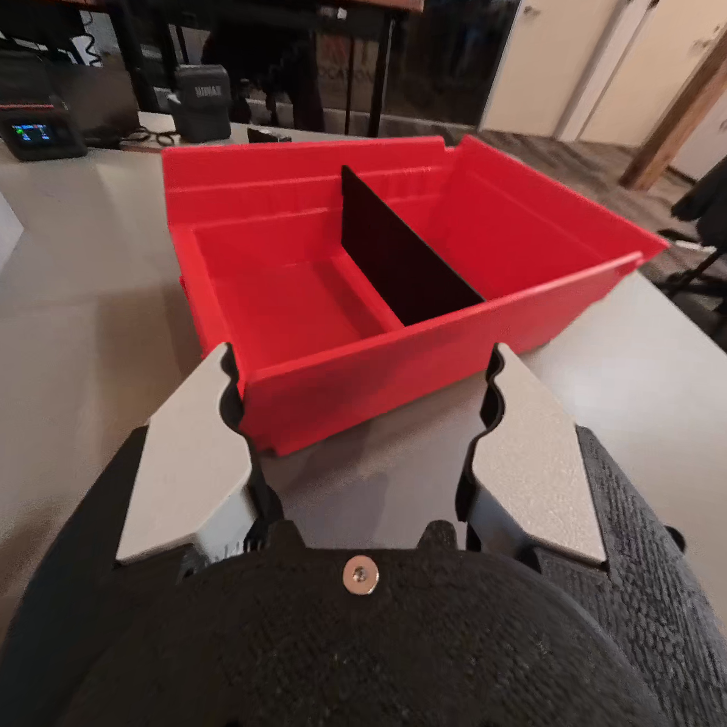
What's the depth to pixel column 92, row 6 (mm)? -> About 1164 mm.
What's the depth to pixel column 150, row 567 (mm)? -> About 55 mm.
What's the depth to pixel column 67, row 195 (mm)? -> About 343 mm.
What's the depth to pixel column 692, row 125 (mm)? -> About 2355 mm.
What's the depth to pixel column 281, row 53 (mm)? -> About 1274 mm.
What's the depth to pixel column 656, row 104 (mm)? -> About 3391 mm.
